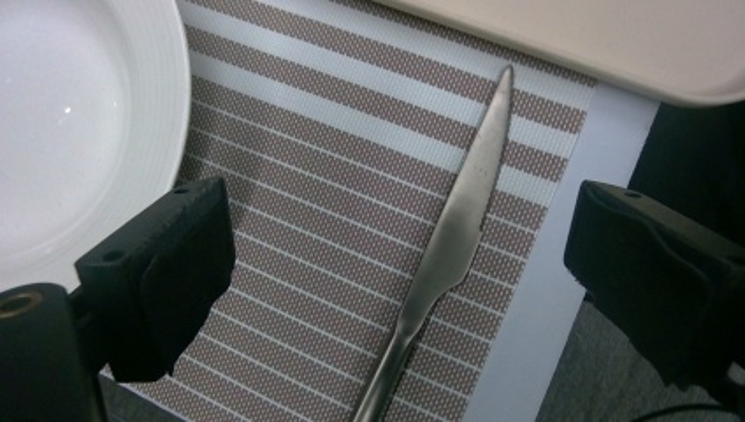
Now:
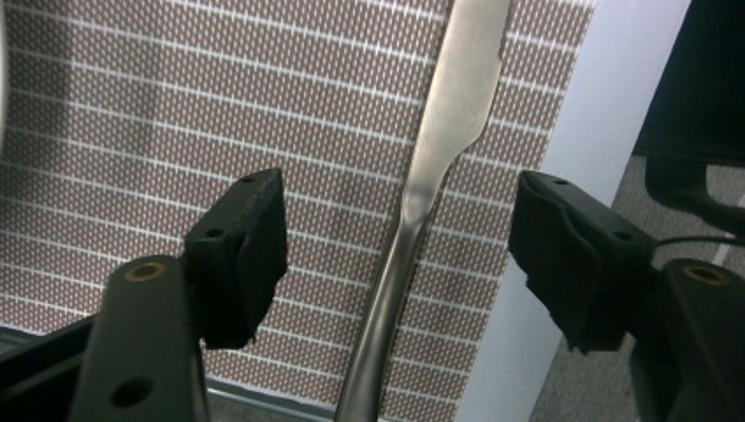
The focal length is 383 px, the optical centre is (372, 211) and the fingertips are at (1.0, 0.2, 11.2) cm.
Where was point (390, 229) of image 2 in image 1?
[387, 339]
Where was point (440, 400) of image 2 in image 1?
out of view
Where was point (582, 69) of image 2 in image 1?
[539, 249]
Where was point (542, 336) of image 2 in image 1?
out of view
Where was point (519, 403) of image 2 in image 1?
out of view
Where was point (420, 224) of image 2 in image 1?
[410, 338]
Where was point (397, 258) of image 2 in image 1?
[388, 363]
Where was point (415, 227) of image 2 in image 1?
[405, 340]
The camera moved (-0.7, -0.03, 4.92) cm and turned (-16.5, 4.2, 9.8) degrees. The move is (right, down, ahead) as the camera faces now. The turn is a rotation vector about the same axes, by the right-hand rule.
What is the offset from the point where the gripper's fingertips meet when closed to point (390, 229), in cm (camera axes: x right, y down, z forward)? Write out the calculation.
Same point in image 1: (387, 339)
Lens distortion: small
Without the rotation = (387, 339) rotated by (16.5, -4.2, -9.8) degrees = (370, 223)
Disparity in x = 370 - 390 = -20 px
Pixels from centre = 370 - 372 = -2 px
Depth = (focal length * move right - pixels from centre * move ahead) / disparity = (383 * (-0.7) - (-2) * 4.92) / (-20) = (-268.1 - (-9.84)) / (-20) = -258.26 / (-20) = 12.9 cm
Right of the camera = (x - centre x) * depth / focal length = (390 - 372) * 12.9 / 383 = 0.6 cm
Down from the camera = (y - centre y) * depth / focal length = (229 - 211) * 12.9 / 383 = 0.6 cm
From the fingertips = (right, down, depth) - fingertips = (0.6, 0.6, 12.9) - (1.0, 0.2, 11.2) = (-0.4, 0.4, 1.7) cm
Would the fingertips close on that exact spot? no
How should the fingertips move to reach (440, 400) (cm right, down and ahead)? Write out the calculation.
Same point in image 1: out of view, so can't triangulate
Depth by eye ≈ 14.9 cm
Right of the camera = (x - centre x) * depth / focal length = (440 - 372) * 14.9 / 383 = 2.6 cm
Down from the camera = (y - centre y) * depth / focal length = (400 - 211) * 14.9 / 383 = 7.4 cm
From the fingertips = (right, down, depth) - fingertips = (2.6, 7.4, 14.9) - (1.0, 0.2, 11.2) = (1.6, 7.2, 3.7) cm
Would the fingertips close on that exact spot? no
